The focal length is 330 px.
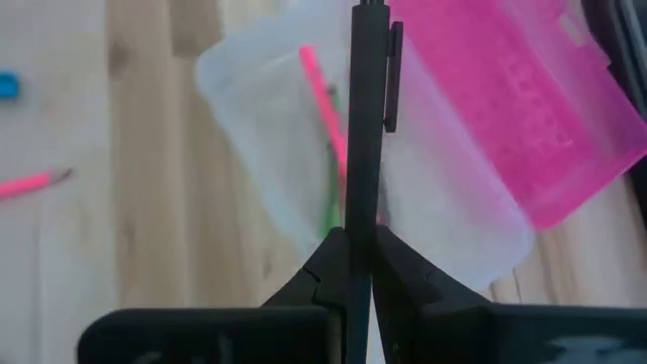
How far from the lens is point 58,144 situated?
0.701 feet

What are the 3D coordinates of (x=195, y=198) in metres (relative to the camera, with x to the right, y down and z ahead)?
(-0.086, 0.009, 0.221)

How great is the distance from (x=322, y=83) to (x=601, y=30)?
9.96 inches

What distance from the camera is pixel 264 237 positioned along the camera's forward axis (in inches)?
8.80

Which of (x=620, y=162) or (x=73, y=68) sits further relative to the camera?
(x=620, y=162)

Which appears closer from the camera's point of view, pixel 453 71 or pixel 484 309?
pixel 484 309

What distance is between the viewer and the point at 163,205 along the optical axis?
217 mm

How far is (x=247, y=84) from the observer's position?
23.5 centimetres

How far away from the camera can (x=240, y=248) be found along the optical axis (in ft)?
0.722

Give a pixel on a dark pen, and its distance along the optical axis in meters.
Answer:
[365, 120], 0.093 meters

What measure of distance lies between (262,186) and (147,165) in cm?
7.8

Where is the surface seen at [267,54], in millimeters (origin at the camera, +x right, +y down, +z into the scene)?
(-41, -96, 240)

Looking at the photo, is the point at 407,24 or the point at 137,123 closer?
the point at 137,123

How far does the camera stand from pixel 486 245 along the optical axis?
0.749 feet

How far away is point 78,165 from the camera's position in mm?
213

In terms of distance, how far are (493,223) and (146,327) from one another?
23.5cm

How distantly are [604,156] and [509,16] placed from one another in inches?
5.39

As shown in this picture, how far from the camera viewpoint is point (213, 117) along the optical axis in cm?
23.1
